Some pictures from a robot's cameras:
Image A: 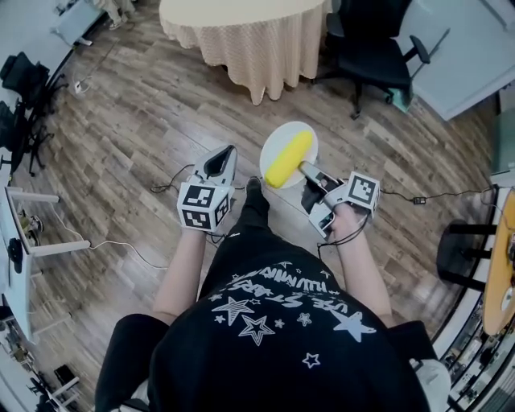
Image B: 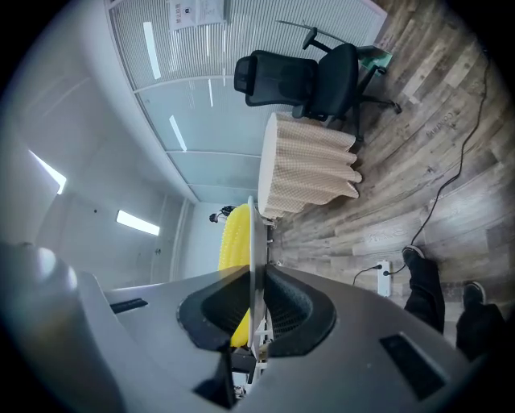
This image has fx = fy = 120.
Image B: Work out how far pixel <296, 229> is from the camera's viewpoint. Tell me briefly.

Its depth is about 201 cm.

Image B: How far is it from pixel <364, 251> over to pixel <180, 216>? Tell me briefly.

It comes to 390 cm.

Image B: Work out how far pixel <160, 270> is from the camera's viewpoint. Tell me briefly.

Maybe 248 cm.

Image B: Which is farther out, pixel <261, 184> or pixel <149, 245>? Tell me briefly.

Pixel <149, 245>, by depth.

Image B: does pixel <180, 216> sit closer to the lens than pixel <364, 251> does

No

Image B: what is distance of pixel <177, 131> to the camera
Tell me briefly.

Pixel <177, 131> sits about 139 cm away.

